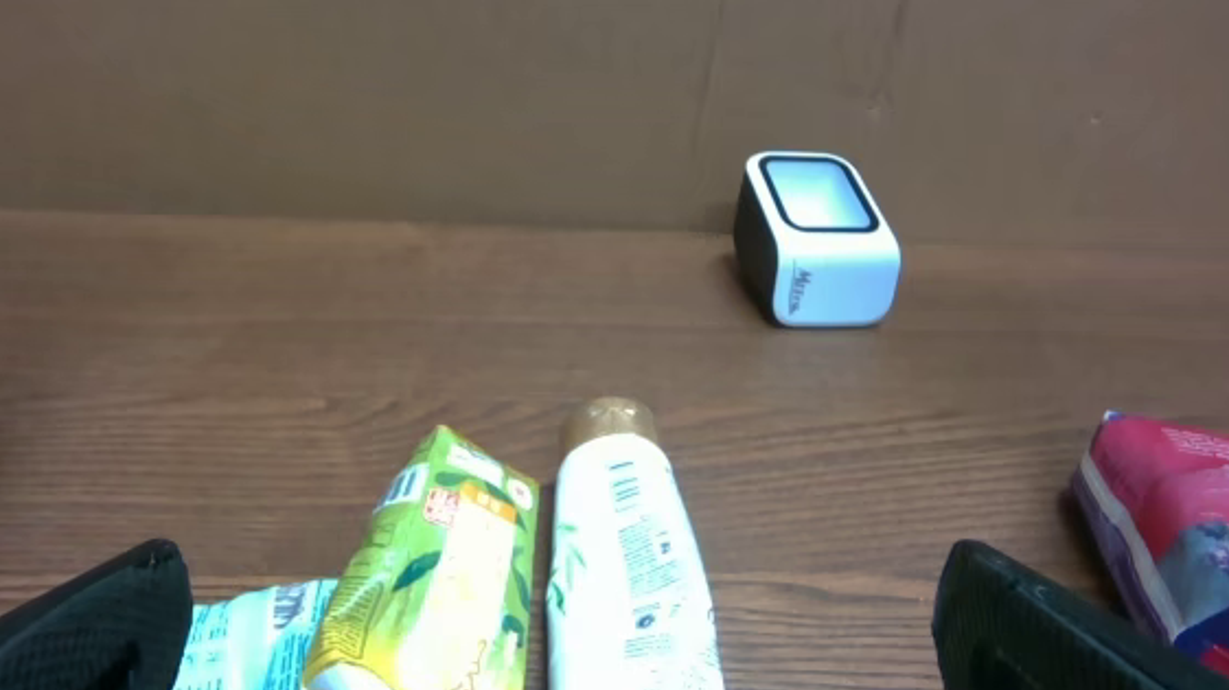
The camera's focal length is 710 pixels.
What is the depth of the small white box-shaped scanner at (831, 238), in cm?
48.8
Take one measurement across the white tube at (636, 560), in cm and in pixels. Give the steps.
True size ≈ 5.7 cm
Endpoints: (553, 563), (700, 559)
Size in the image = √((700 - 553)² + (563 - 559)²) = 147 px
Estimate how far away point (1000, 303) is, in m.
0.551
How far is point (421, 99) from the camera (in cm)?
57.9
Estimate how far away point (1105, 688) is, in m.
0.063
